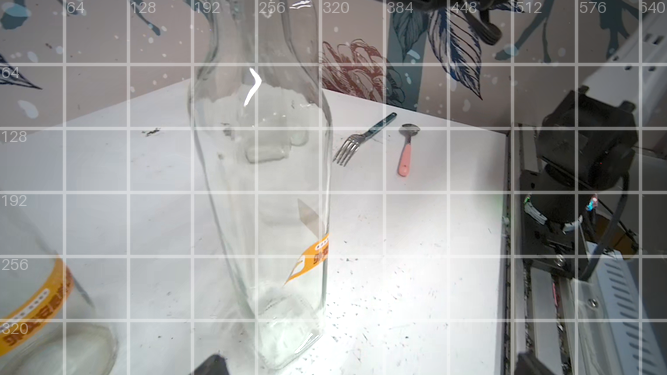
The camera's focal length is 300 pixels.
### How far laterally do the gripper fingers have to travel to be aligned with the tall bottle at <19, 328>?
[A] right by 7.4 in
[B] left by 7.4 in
[B]

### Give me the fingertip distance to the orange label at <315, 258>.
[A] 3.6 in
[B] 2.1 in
[A]

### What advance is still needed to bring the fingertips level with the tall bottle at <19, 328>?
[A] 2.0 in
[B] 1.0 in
[A]

